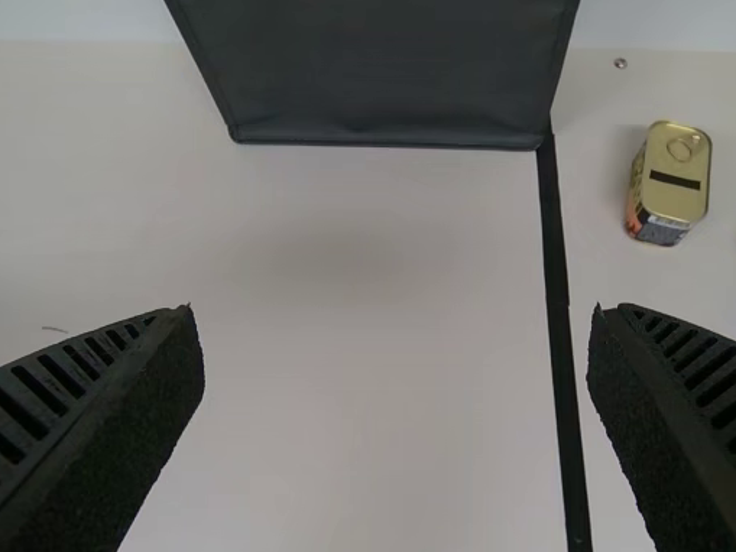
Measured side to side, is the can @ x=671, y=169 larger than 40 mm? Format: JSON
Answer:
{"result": true}
